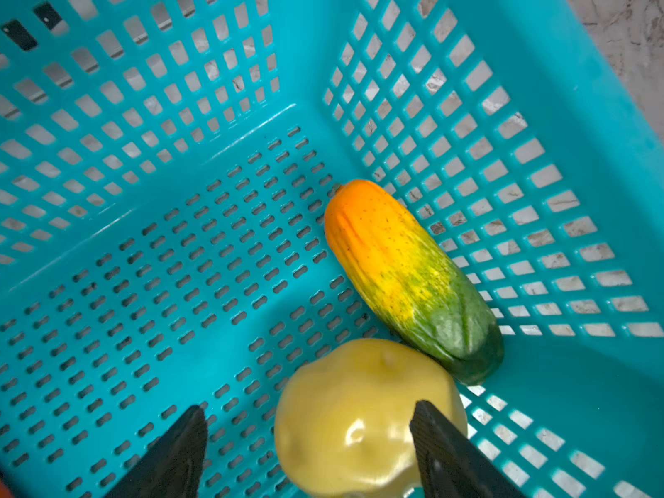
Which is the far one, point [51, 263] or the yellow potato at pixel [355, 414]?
Probably point [51, 263].

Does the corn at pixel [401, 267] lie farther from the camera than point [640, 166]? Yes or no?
Yes

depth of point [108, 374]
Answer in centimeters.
That's 14.7 cm.

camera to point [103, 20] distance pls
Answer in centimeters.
Looks like 9.1 cm.

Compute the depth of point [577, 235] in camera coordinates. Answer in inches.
4.6 in, roughly.

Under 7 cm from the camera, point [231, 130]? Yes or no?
No

